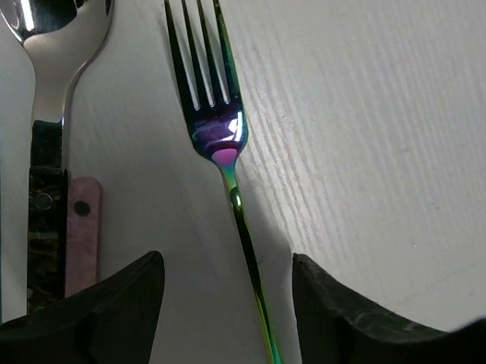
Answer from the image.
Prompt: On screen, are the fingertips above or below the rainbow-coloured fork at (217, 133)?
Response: below

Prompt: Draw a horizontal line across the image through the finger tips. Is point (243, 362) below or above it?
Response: below

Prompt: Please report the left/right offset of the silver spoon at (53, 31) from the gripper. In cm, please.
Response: left 5.5cm

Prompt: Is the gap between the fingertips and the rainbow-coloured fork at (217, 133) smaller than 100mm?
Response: yes

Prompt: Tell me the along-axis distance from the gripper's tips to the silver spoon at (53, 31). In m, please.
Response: ~0.039m

